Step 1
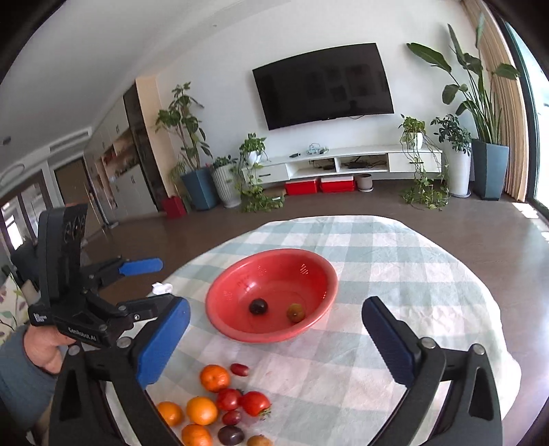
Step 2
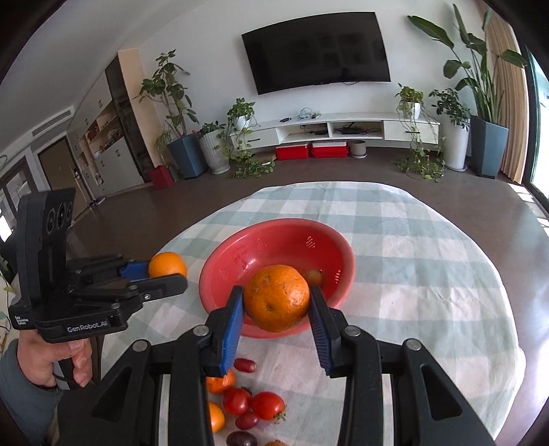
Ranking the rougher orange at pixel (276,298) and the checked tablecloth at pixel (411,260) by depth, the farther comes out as the checked tablecloth.
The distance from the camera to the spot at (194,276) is 35.1 centimeters.
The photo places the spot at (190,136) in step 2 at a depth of 214.3 centimeters.
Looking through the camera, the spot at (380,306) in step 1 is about 9.3 centimeters away.
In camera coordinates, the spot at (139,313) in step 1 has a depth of 13.5 centimeters.
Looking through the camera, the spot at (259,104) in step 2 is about 195.3 centimeters away.
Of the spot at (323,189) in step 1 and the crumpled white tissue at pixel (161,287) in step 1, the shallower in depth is the crumpled white tissue at pixel (161,287) in step 1.
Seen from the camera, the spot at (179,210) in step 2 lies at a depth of 185.4 centimeters.
